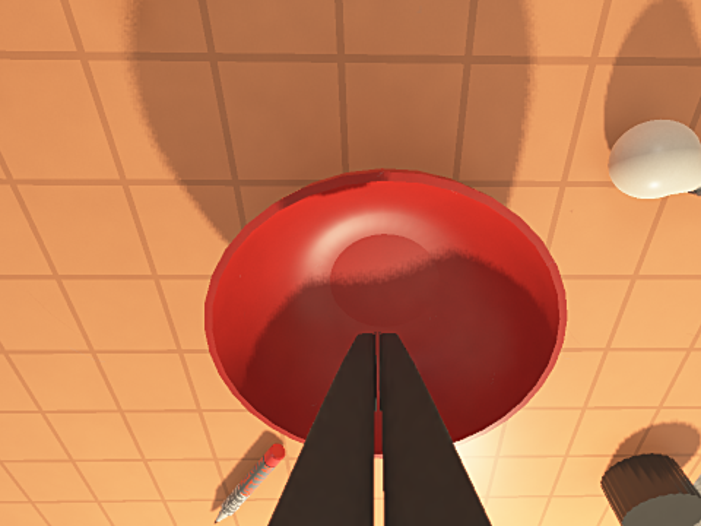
Distance between the cap near (652,493) and the bowl near (386,281) please
(Unit: metres) 0.240 metres
What's the as-the-crow-flies distance from the marker near (251,481) to the bulb near (671,164)? (Unit: metres) 0.304 metres
Let me know the depth of the bowl near (386,281). (Unit: metres) 0.195 metres
